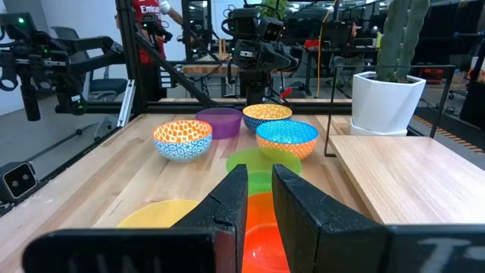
> The yellow bowl at pixel x=157, y=216 sideways from the fingers: how far? (Unit: mm) Just the number. Positive means right.
-113
> Compute the distance along the gripper's forward axis from the finger tips to the yellow bowl at pixel x=157, y=216. (Unit: mm) Just the number.
153
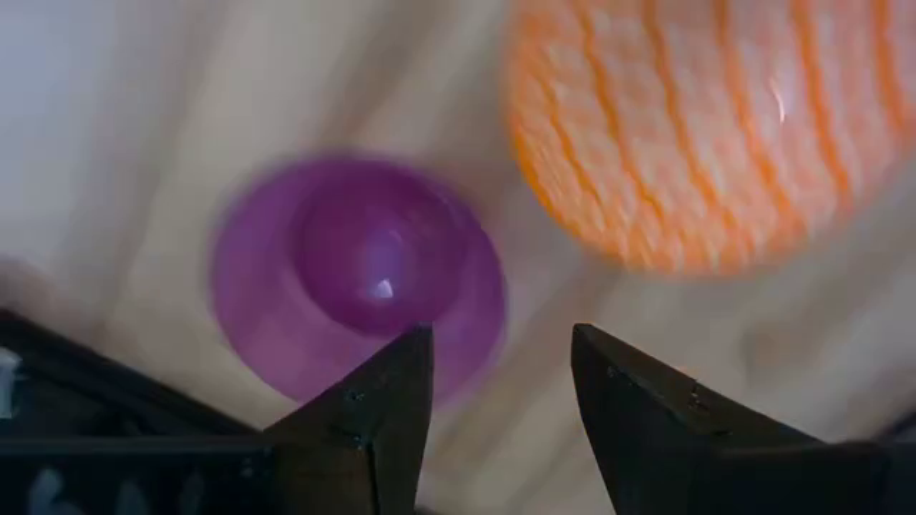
> The orange lattice bowl at pixel x=679, y=172 sideways from the fingers: how far? (Unit: mm) Just the number. Use signs: + is right.
65
> Compute the distance along the gripper's forward axis from the finger tips to the orange lattice bowl at pixel x=679, y=172. (Unit: mm) Just the number.
64
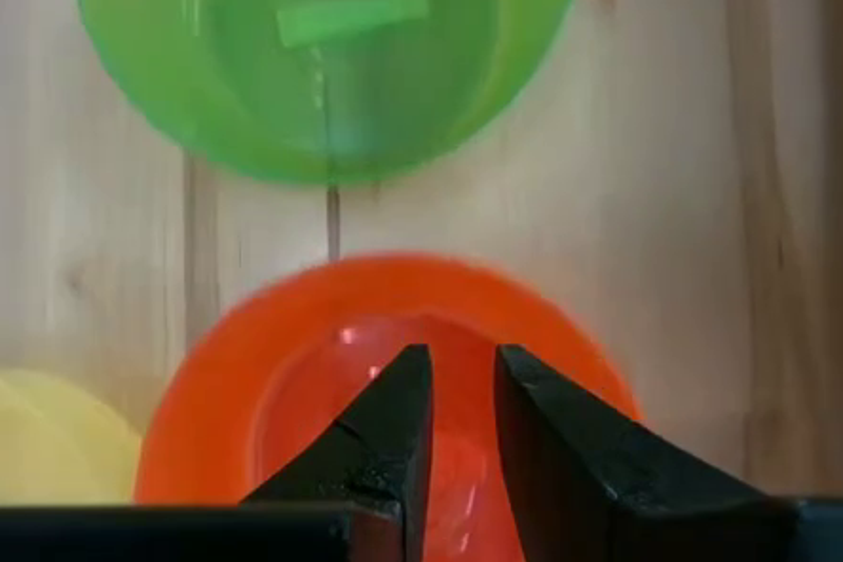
> The green bowl at pixel x=319, y=54 sideways from the fingers: how far? (Unit: mm) Just the number. Use signs: + is right.
-40
> Compute the distance along the gripper's forward axis from the finger tips to the green bowl at pixel x=319, y=54. (Unit: mm) Just the number.
105
